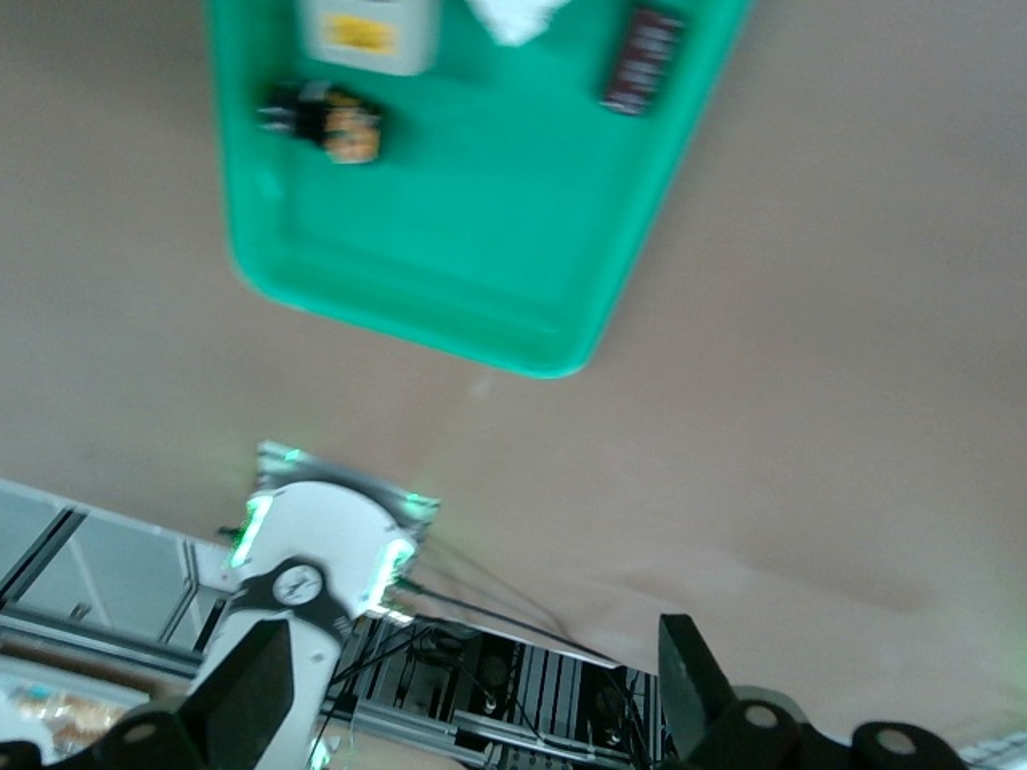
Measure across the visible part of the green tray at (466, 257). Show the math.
Real size ≈ 28.1 cm
Edge pixels: (223, 189), (666, 189)
Size in pixels = 666 - 223 = 443 px
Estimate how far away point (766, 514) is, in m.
0.590
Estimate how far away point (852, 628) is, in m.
0.708
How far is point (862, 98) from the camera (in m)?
0.335
